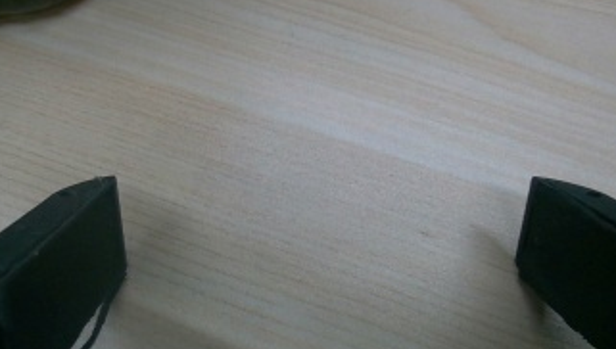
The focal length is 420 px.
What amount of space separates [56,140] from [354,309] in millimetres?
90

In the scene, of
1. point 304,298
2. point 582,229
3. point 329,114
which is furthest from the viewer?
point 329,114

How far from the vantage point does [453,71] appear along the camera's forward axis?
12.7 cm

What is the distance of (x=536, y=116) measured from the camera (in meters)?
0.12

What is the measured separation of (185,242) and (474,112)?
87 mm

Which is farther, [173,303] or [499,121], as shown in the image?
[499,121]

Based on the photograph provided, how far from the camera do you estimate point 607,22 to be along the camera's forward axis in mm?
140

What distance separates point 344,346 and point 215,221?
1.63 inches

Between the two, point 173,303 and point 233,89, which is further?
point 233,89

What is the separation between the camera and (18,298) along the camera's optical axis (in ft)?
0.17

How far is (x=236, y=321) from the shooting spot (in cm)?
9.3

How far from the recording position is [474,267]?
0.333 feet

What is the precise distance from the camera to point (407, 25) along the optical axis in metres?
0.14

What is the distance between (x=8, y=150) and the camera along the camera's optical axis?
0.11 meters

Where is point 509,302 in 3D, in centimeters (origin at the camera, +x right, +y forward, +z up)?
(4.6, 9.8, -2.9)

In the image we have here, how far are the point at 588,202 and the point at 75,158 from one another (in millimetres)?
116

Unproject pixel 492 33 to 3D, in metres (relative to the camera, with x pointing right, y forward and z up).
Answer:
(0.059, 0.135, 0.045)

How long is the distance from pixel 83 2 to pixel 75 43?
0.059ft

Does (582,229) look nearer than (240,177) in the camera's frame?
Yes

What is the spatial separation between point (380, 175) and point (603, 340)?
0.06 metres

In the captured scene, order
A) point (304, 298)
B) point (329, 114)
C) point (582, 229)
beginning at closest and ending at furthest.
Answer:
1. point (582, 229)
2. point (304, 298)
3. point (329, 114)

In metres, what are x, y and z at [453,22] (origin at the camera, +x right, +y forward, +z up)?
(0.047, 0.136, 0.050)

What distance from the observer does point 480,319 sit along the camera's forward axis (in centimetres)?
9.6
